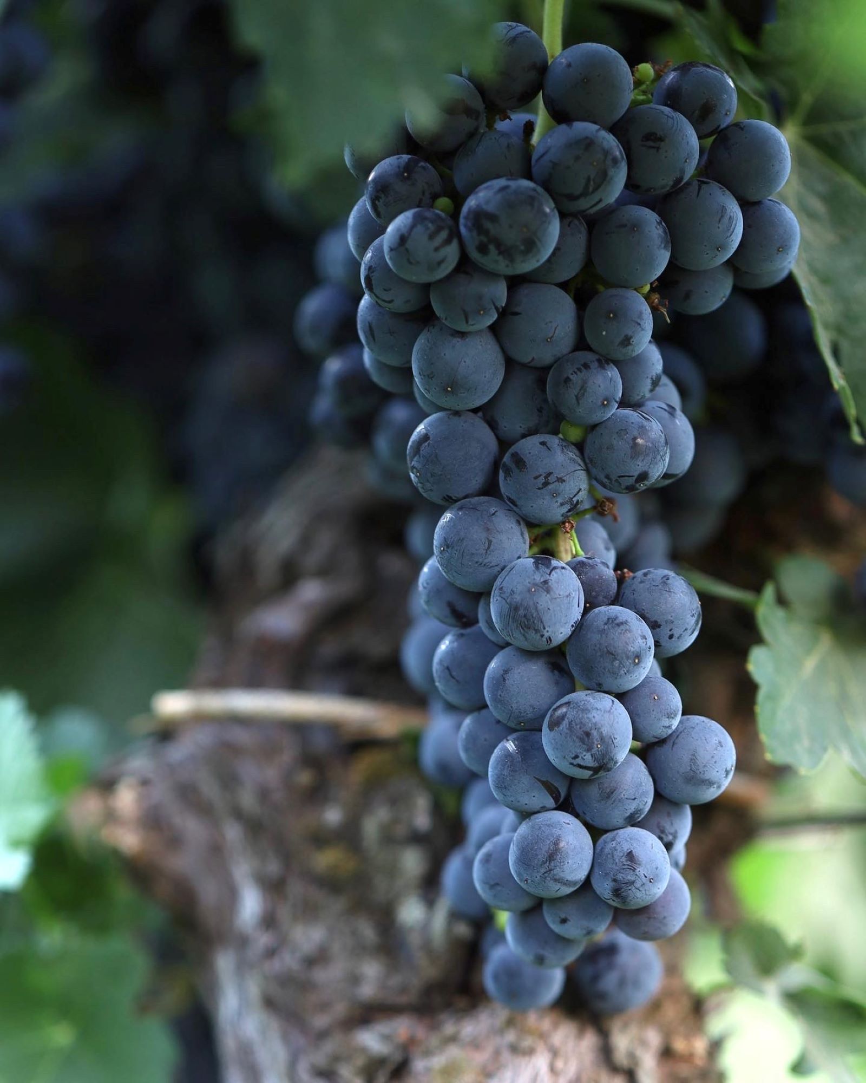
Checking the spot at 372,755 against the grape cluster at 553,470, the one with less depth is the grape cluster at 553,470.
From the viewpoint of this photo, the spot at 721,428 is 29.5 centimeters away.
From where the picture was taken, the round grape at 509,225 is about 21.5 centimeters away.
The spot at 319,848 has a depth from the camera of 31.4 centimeters.
In camera coordinates, the spot at 510,65 has a depth of 22.3 centimeters.
